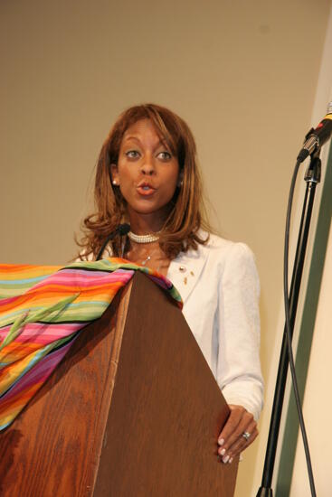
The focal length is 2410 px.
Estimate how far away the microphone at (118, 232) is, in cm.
413.9
